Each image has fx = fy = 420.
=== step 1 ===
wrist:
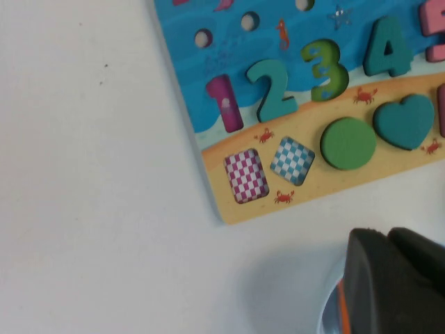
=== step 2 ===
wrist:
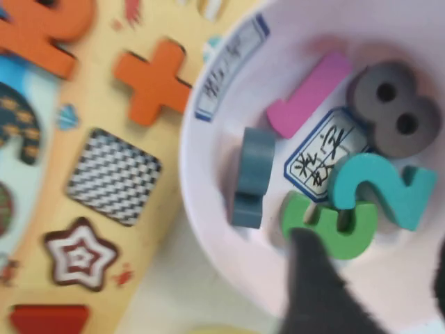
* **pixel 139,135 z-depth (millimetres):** 185
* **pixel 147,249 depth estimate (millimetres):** 189
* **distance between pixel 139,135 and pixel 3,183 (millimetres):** 64
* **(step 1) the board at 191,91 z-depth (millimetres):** 276
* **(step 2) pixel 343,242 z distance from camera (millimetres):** 178
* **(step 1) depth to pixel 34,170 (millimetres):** 289
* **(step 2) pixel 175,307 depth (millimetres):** 191
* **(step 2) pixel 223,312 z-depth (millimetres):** 190
